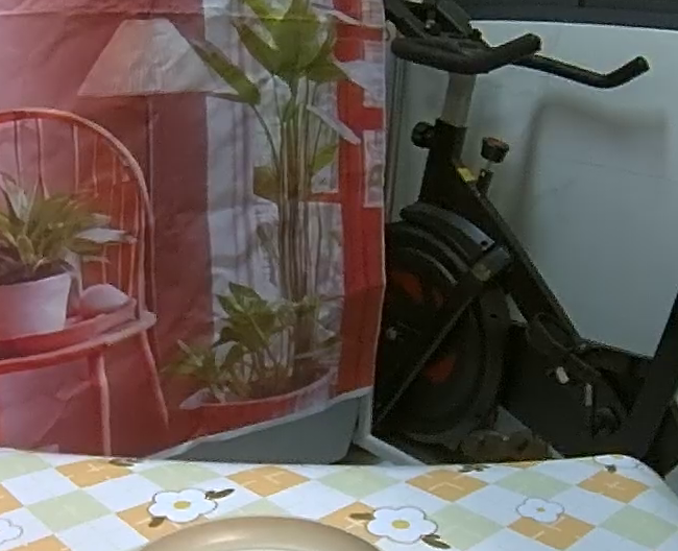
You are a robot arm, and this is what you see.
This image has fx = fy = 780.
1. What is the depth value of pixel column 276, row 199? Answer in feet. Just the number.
4.4
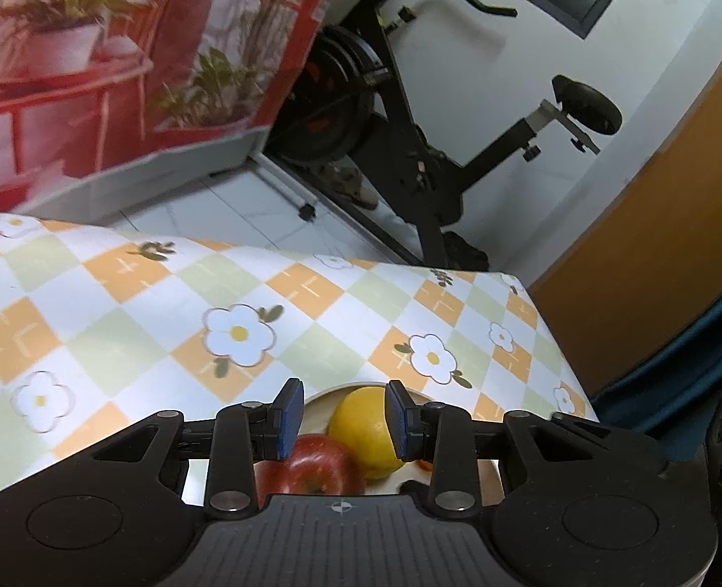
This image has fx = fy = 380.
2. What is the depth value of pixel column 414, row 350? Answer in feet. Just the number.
1.1
